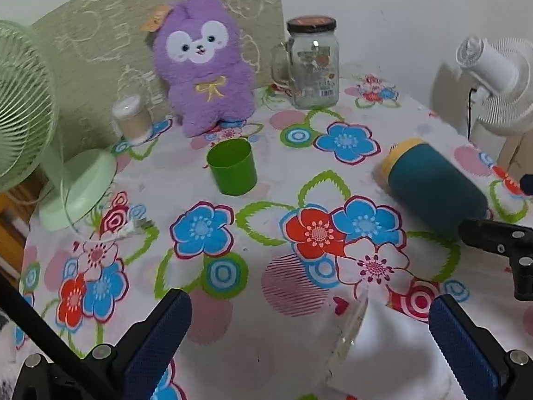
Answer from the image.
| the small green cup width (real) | 48 millimeters |
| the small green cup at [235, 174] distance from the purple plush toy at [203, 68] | 182 millimeters |
